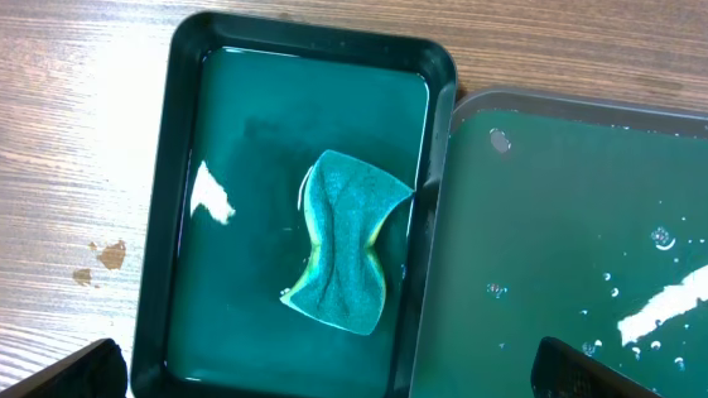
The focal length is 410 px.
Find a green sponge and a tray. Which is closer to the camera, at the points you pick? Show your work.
Green sponge: at (352, 193), depth ≈ 27.1 cm
Tray: at (288, 90), depth ≈ 30.1 cm
Comparison: 27.1 < 30.1
Closer to the camera: green sponge
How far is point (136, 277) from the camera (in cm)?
30.8
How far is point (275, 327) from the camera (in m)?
0.31
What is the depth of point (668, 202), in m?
0.30
